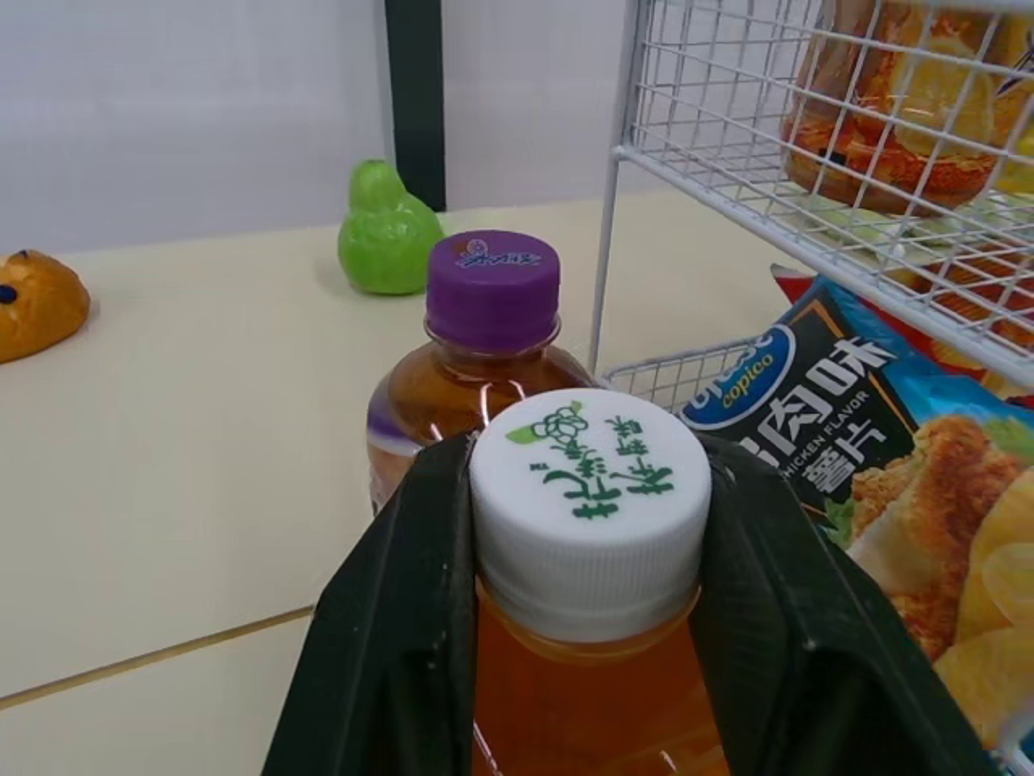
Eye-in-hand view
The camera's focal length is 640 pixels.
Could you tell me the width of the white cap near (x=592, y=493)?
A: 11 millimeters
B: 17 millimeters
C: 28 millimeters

C

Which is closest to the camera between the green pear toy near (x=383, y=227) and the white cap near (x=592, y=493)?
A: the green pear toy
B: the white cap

B

